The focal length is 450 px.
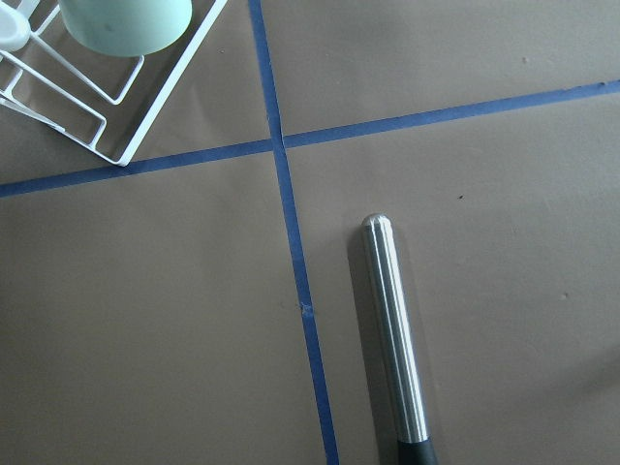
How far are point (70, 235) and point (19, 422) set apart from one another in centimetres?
15.2

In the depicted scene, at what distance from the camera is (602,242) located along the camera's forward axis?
0.359m

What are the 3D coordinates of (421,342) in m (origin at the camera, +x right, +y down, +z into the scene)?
(0.088, 0.085, 0.357)

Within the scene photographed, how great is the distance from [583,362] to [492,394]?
7.8 cm

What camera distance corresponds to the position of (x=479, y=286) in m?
0.358

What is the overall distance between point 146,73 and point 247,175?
0.366 ft

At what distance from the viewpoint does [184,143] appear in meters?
0.355

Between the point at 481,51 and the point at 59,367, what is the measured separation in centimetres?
41.6

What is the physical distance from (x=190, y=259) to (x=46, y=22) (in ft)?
0.700

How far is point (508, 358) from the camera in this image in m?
0.358

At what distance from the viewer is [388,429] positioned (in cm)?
35.6

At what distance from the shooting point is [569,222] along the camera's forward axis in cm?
35.9

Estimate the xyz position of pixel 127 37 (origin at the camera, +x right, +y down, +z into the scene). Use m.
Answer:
(-0.104, -0.112, 0.255)

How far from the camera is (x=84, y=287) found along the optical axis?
0.353 m

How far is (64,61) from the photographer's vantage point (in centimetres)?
27.1

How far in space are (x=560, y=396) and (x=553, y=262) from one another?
0.108 metres

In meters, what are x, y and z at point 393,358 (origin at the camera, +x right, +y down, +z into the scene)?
(0.063, 0.094, 0.341)

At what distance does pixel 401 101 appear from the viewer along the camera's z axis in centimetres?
35.7
